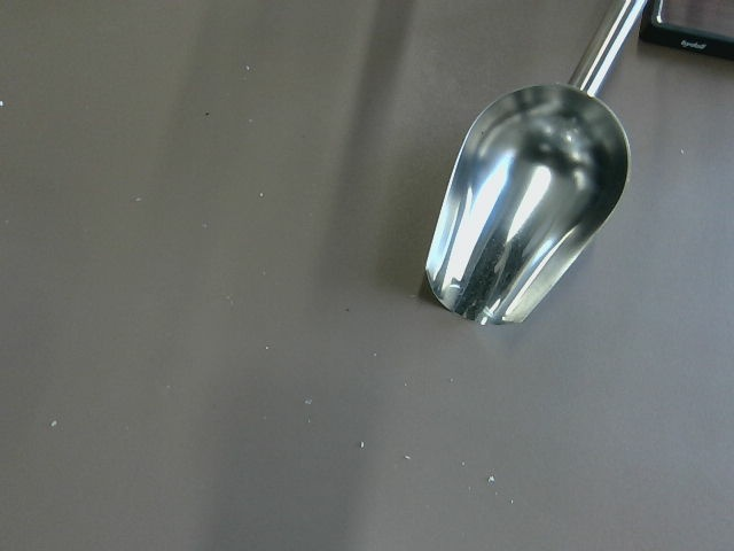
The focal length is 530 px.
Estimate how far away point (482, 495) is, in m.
0.319
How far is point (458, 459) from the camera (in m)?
0.323
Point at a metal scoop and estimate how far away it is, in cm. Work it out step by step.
Location: (528, 207)
Edge pixels: (483, 110), (615, 207)
Span in pixels = sqrt((615 - 483)^2 + (207 - 110)^2) = 164 px
Actual span: about 9.5 cm
Depth = focal length * actual span / span in pixels = 530 * 9.5 / 164 = 30.7 cm
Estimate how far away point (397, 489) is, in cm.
32.2
